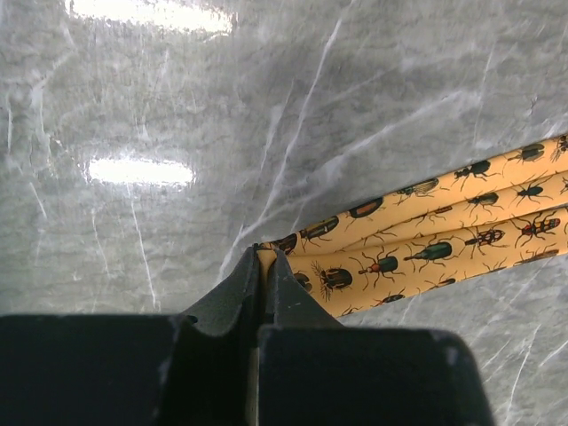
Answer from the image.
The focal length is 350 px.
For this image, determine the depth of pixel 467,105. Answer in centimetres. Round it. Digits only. 19
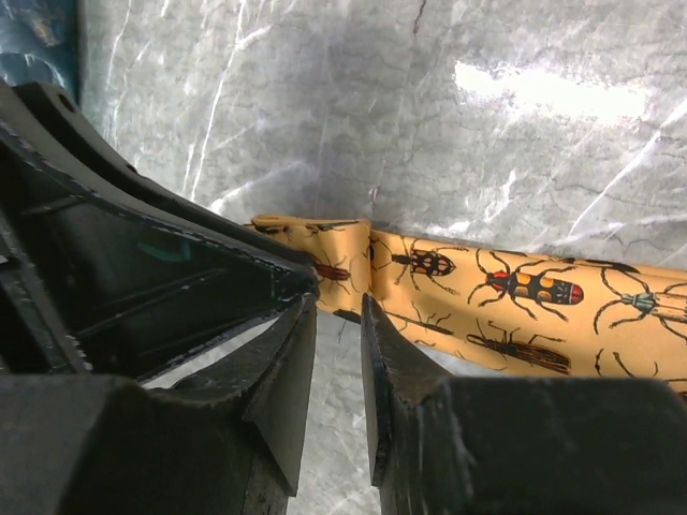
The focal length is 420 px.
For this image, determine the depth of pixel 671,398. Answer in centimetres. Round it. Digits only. 3
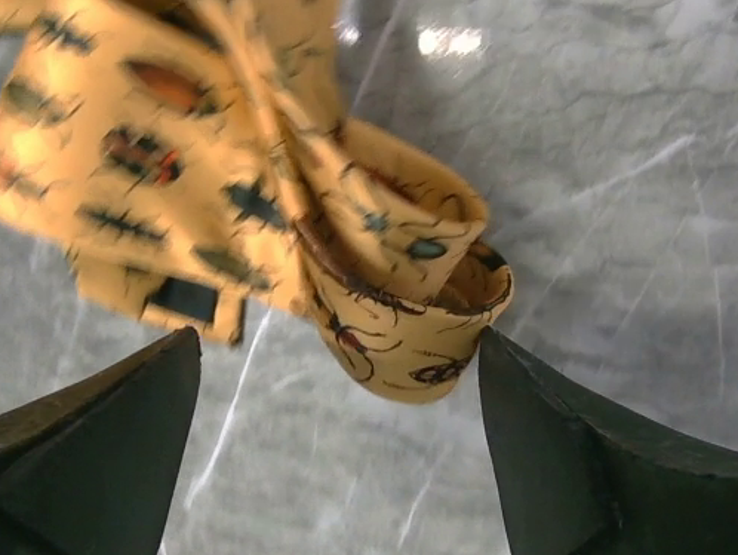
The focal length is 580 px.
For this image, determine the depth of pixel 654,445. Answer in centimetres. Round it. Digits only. 8
